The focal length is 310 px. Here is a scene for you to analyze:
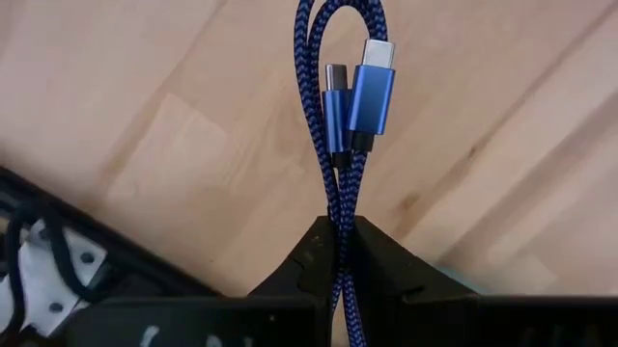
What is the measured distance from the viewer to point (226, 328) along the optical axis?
36mm

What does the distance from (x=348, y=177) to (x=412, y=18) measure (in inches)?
6.41

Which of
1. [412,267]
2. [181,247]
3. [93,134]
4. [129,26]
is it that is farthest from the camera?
[181,247]

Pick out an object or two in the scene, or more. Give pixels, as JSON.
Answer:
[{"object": "blue-purple braided USB-C cable", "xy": [340, 116]}]

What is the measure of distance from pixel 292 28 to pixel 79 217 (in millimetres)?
213

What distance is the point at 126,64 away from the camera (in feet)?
0.69

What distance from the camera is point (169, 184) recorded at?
0.24 m

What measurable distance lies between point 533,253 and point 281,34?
28.5 cm

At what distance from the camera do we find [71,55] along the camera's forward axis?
206 millimetres

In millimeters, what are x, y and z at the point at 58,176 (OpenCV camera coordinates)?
(-192, 0, 234)

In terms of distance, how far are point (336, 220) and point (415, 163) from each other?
0.17 metres

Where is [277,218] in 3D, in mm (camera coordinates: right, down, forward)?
(-28, 34, 255)

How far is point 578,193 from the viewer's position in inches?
10.27

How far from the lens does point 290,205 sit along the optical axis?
0.826ft

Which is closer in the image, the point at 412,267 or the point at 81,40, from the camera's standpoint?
the point at 412,267

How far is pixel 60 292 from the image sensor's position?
9.34 inches

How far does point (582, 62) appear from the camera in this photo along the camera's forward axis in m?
0.22

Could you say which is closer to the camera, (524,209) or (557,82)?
(557,82)
